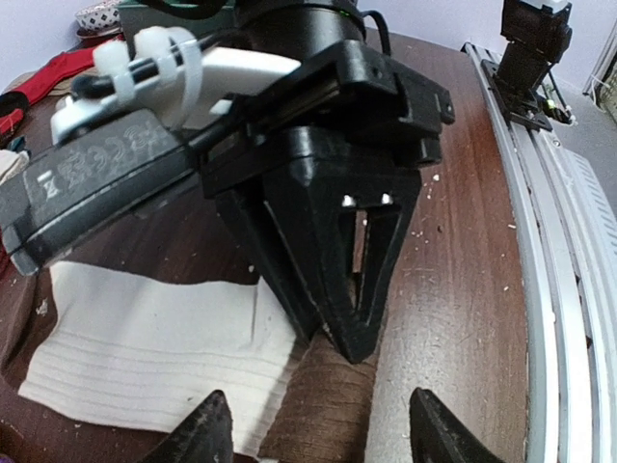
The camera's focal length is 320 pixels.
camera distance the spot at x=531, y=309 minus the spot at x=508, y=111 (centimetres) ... -14
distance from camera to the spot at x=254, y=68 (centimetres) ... 8
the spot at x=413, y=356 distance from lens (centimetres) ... 15
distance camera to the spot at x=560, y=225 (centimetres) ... 21
